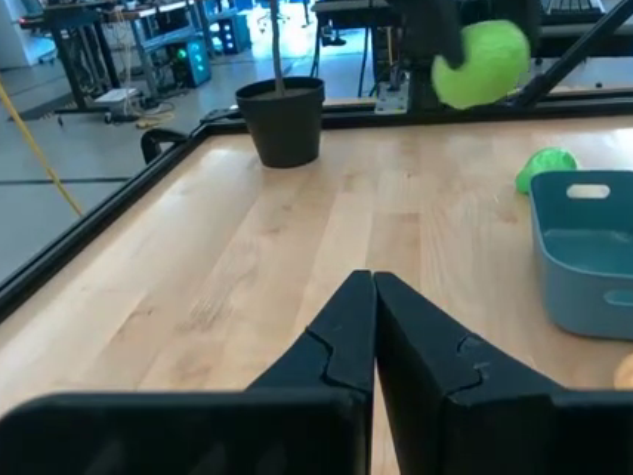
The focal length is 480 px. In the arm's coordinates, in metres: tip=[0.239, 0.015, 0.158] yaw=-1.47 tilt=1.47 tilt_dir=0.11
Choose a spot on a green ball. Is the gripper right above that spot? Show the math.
Green ball: at (472, 85)
Going straight down, the gripper lands: below the picture
Gap right in the picture ≈ 0.069 m
Gap up in the picture ≈ 0.186 m
Picture right, in the arm's axes = (cos(yaw), sin(yaw)) = (cos(-1.47), sin(-1.47)) = (0.101, -0.995)
Picture up, in the arm's axes = (-sin(yaw), cos(yaw)) = (0.995, 0.101)
Move = gap right × picture right + gap up × picture up = 0.069 × (0.101, -0.995) + 0.186 × (0.995, 0.101) = (0.192, -0.050) m
Target = tip + move = (0.239, 0.015) + (0.192, -0.050) = (0.431, -0.035) m
Length of the move = √(0.192² + (-0.050)²) = 0.198 m
Lined up (within 0.02 m)? 0.198 ≥ 0.02, so no
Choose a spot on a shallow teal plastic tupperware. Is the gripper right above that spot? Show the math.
Shallow teal plastic tupperware: at (630, 287)
Going straight down, the gripper lands: below the picture
Gap right in the picture ≈ 0.158 m
Gap up in the picture ≈ 0.148 m
Picture right, in the arm's axes = (cos(yaw), sin(yaw)) = (cos(-1.47), sin(-1.47)) = (0.101, -0.995)
Picture up, in the arm's axes = (-sin(yaw), cos(yaw)) = (0.995, 0.101)
Move = gap right × picture right + gap up × picture up = 0.158 × (0.101, -0.995) + 0.148 × (0.995, 0.101) = (0.163, -0.142) m
Target = tip + move = (0.239, 0.015) + (0.163, -0.142) = (0.402, -0.127) m
Length of the move = √(0.163² + (-0.142)²) = 0.216 m
Lined up (within 0.02 m)? 0.216 ≥ 0.02, so no
